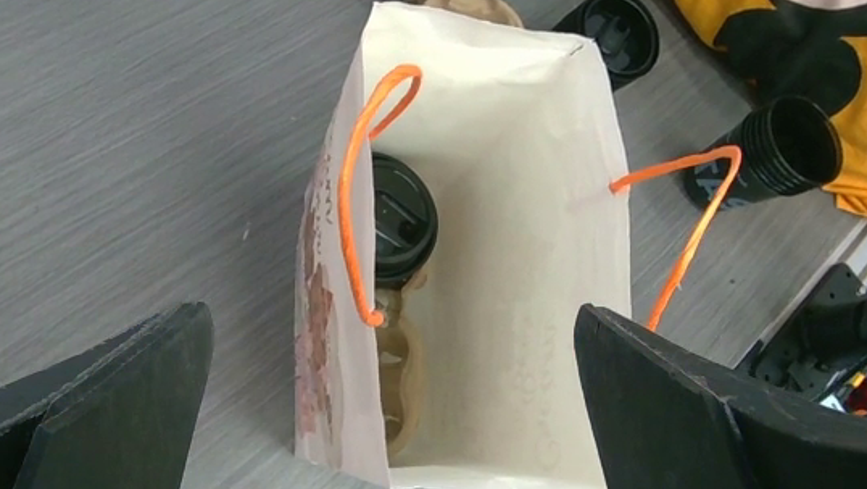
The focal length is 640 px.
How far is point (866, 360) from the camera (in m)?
0.584
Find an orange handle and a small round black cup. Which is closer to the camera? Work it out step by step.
Orange handle: at (402, 73), depth ~ 28.2 cm
Small round black cup: at (609, 16), depth ~ 60.9 cm
Depths: 28.2 < 60.9
Closer to the camera: orange handle
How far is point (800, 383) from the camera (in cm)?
62.8
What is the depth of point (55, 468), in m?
0.082
